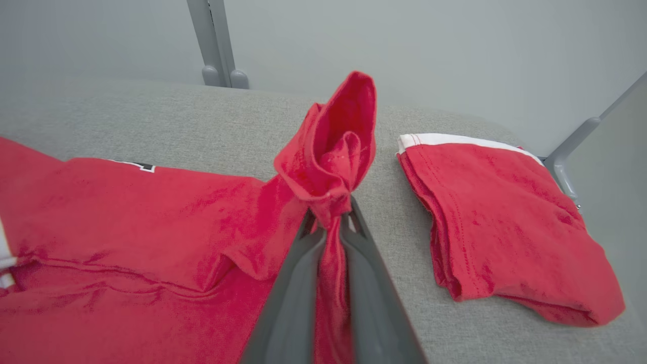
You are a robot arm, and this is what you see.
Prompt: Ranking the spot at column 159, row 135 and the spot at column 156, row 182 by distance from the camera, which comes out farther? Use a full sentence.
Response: Of the spot at column 159, row 135 and the spot at column 156, row 182, the camera is farther from the spot at column 159, row 135.

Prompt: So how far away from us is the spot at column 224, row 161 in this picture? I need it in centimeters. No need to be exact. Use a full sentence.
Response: The photo places the spot at column 224, row 161 at a depth of 23 cm.

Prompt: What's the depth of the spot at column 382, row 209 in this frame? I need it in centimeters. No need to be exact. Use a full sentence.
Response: From the look of it, the spot at column 382, row 209 is 22 cm from the camera.

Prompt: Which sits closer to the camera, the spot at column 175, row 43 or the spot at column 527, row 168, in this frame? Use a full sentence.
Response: Weighing the spot at column 175, row 43 against the spot at column 527, row 168 for camera distance, the nearer is the spot at column 527, row 168.

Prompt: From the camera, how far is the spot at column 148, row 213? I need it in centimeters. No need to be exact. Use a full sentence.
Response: The spot at column 148, row 213 appears at a camera distance of 18 cm.

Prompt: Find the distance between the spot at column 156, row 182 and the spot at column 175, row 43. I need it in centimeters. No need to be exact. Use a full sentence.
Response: The spot at column 175, row 43 lies at a distance from the spot at column 156, row 182 of about 52 cm.

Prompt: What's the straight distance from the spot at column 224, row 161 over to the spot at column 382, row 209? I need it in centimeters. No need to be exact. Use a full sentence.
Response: A string stretched from the spot at column 224, row 161 to the spot at column 382, row 209 would measure 15 cm.

